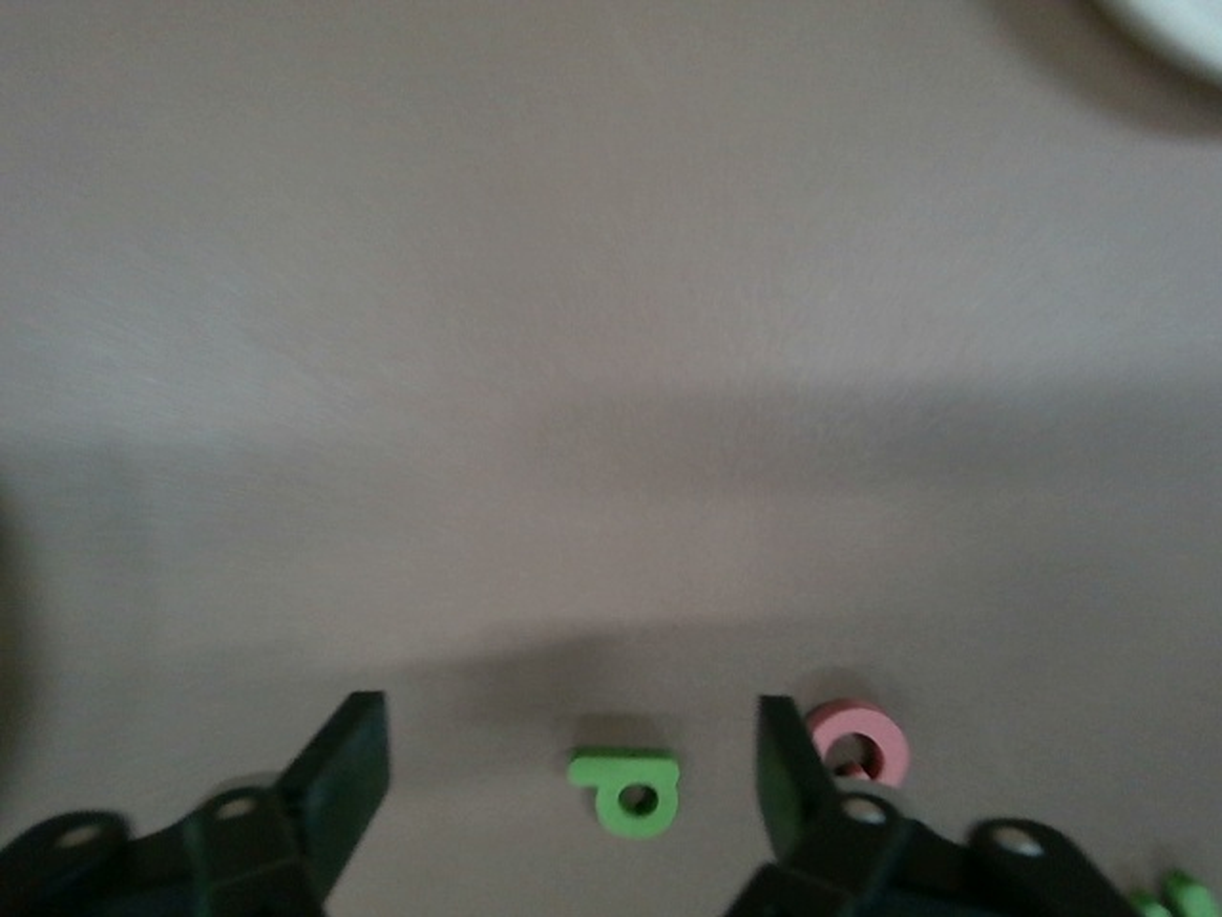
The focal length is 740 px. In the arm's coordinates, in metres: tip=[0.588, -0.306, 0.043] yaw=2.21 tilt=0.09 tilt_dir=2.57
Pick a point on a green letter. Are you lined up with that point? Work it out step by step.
Green letter: pixel (631, 791)
Going straight down, the gripper lands at: (566, 671)
Error right in the image ≈ 0.018 m
Error up in the image ≈ -0.037 m
Image right, in the arm's axes = (cos(yaw), sin(yaw)) = (cos(2.21), sin(2.21)) = (-0.597, 0.803)
Image up, in the arm's axes = (-sin(yaw), cos(yaw)) = (-0.803, -0.597)
Move = error right · image right + error up · image up = 0.018 · (-0.597, 0.803) + (-0.037) · (-0.803, -0.597) = (0.019, 0.037) m
New position = tip + move = (0.588, -0.306) + (0.019, 0.037) = (0.607, -0.269) m
Distance to move = √(0.019² + 0.037²) = 0.042 m
Lined up (within 0.02 m)? 0.042 ≥ 0.02, so no
